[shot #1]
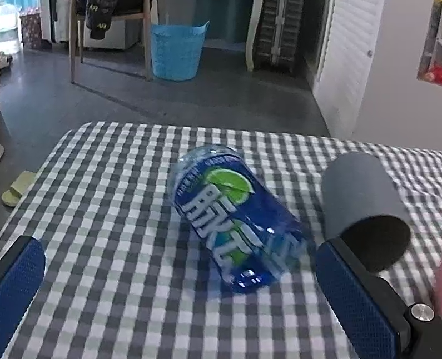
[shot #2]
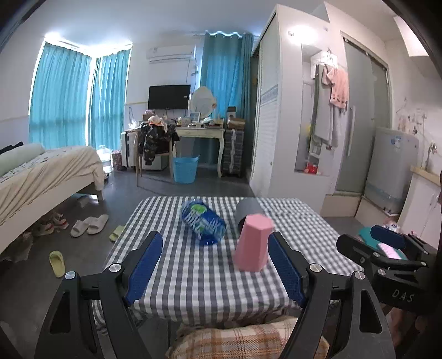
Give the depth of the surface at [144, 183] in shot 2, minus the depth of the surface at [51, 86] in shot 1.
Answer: 345mm
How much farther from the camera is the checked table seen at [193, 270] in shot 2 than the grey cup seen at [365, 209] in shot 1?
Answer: 39mm
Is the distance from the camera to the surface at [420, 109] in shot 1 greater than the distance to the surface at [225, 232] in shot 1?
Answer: yes
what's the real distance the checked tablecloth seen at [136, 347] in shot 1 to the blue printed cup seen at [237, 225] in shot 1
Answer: 104mm
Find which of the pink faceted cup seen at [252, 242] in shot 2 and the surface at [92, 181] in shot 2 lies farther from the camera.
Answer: the surface at [92, 181] in shot 2
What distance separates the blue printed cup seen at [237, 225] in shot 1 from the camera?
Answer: 221mm
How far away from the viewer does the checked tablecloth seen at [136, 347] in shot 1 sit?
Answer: 198mm
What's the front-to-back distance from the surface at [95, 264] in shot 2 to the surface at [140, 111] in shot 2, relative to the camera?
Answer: 1849mm
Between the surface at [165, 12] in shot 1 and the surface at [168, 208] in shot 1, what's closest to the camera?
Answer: the surface at [168, 208] in shot 1
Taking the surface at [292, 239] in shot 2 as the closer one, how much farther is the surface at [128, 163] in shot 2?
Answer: 2196mm
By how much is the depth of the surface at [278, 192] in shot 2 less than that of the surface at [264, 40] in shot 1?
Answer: 807mm
